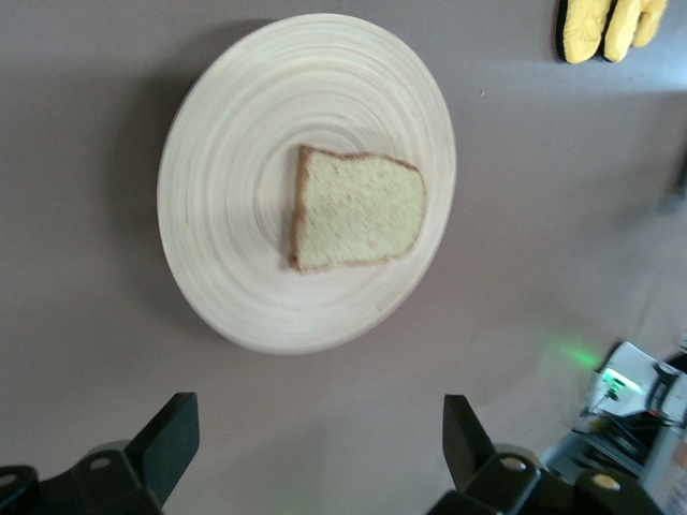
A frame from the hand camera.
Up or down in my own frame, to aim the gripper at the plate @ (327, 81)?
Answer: It's up.
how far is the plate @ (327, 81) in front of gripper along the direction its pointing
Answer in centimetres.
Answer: 21.5 centimetres in the pointing direction.
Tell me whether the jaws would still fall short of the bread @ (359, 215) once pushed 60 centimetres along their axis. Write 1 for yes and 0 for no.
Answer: 0
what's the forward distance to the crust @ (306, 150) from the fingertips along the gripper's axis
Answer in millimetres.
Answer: It's 223 millimetres.
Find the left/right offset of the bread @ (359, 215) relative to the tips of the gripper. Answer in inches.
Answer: That's 0.9 inches to the right.
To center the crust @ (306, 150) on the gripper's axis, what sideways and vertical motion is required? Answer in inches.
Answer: Shift 1.0 inches to the left and 5.6 inches up.
